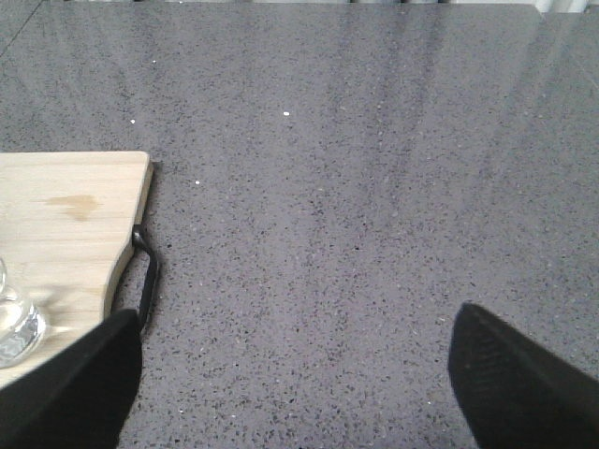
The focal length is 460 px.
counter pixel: [374, 187]
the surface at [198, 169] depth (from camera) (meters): 0.42
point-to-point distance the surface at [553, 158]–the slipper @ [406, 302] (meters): Not in the image.
